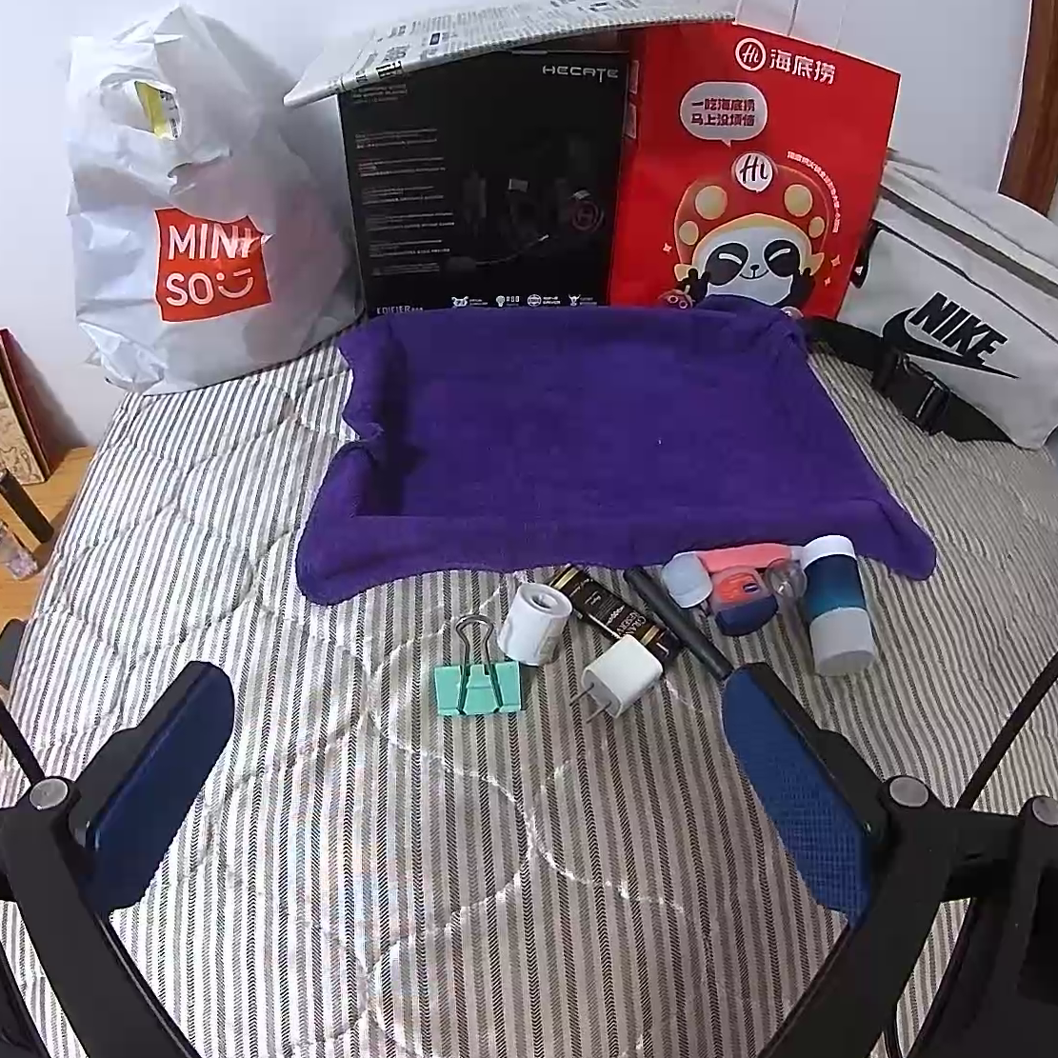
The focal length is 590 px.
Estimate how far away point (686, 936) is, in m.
0.195
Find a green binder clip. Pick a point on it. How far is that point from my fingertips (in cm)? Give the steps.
Where the fingertips would meet: pixel (479, 651), depth ~ 13.1 cm
Green binder clip: pixel (466, 687), depth ~ 27.6 cm
Ahead = object depth - fingertip depth = 27.6 - 13.1 = 14.5 cm
Right of the fingertips ~ -0.7 cm
Down from the fingertips ~ 5.7 cm
Distance = sqrt(ahead**2 + right**2 + down**2) = sqrt(14.5**2 + (-0.7)**2 + 5.7**2) = 15.6 cm
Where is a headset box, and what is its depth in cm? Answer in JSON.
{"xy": [481, 167], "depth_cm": 38.6}
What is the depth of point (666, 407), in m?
0.408
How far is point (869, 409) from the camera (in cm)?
41.8
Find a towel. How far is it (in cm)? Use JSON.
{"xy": [524, 437], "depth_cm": 39.0}
